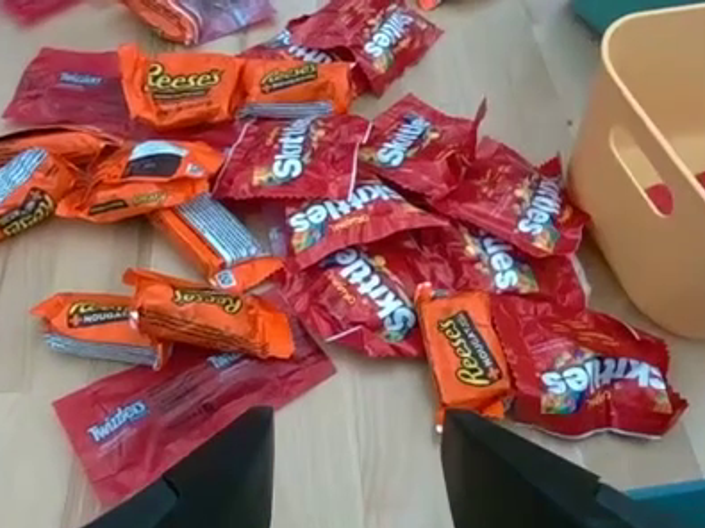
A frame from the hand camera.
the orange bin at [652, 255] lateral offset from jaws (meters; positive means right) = 0.137
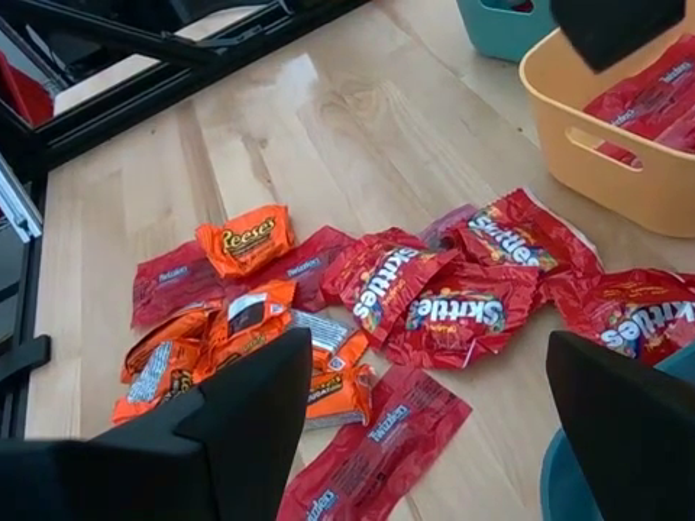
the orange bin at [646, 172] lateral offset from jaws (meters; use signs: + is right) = 0.119
